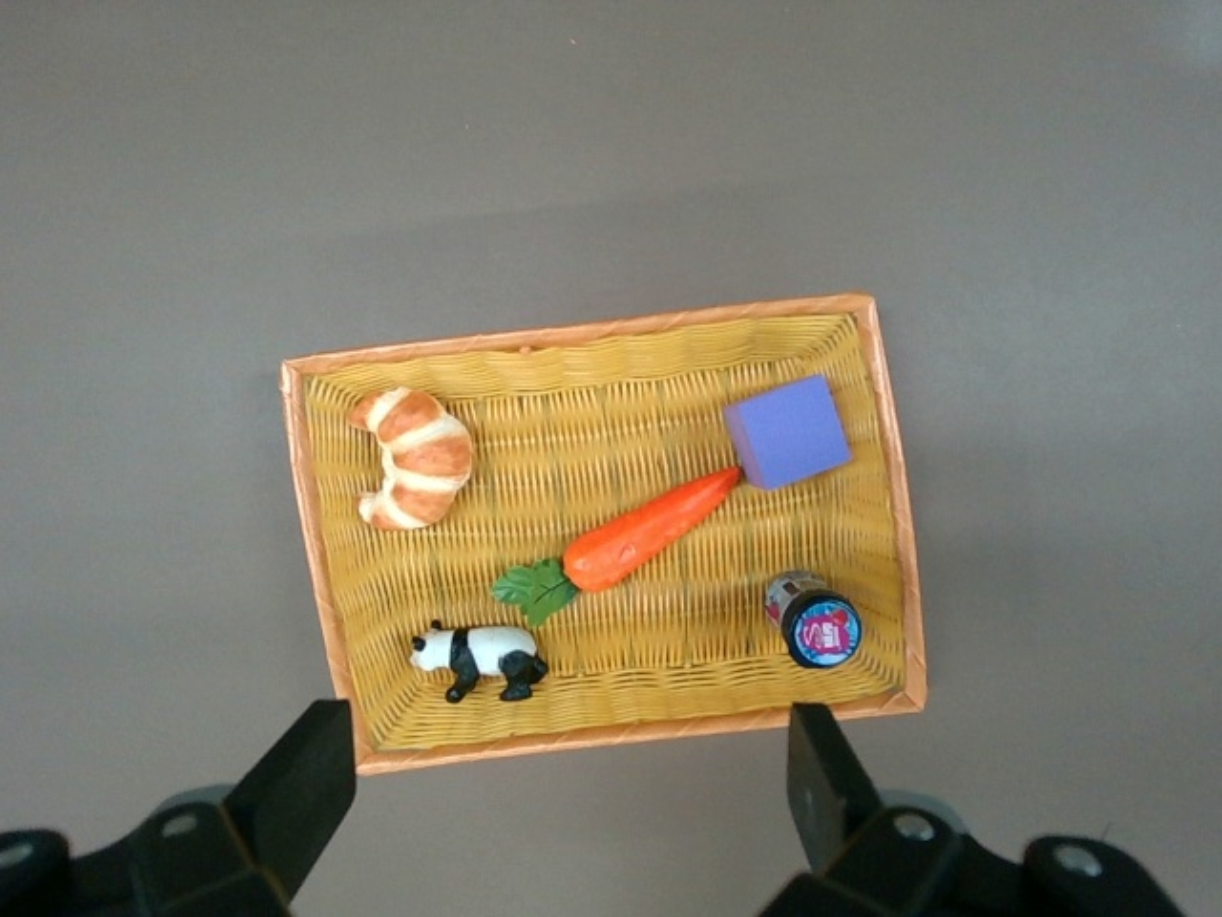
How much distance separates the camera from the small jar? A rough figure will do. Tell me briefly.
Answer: About 47 cm from the camera.
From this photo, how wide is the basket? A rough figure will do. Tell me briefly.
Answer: Around 28 cm across.
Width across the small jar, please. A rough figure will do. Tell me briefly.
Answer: Around 5 cm across.
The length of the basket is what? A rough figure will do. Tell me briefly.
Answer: Best guess, 40 cm.
